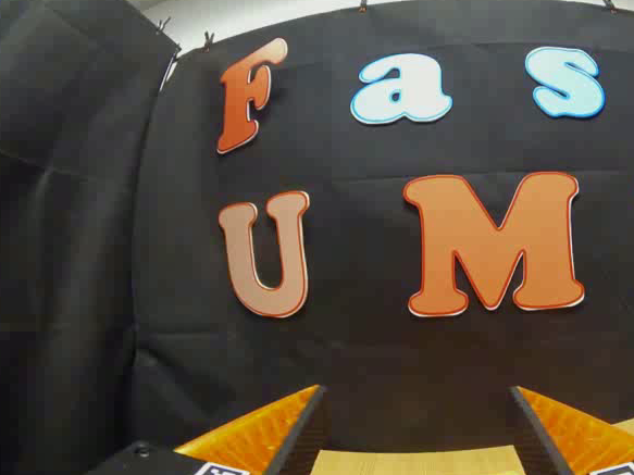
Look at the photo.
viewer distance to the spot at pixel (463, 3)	776 millimetres.
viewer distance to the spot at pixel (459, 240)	684 millimetres.
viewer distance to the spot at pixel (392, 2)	847 millimetres.
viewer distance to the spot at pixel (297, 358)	792 millimetres.
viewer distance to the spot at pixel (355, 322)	752 millimetres.
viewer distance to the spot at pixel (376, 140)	794 millimetres.
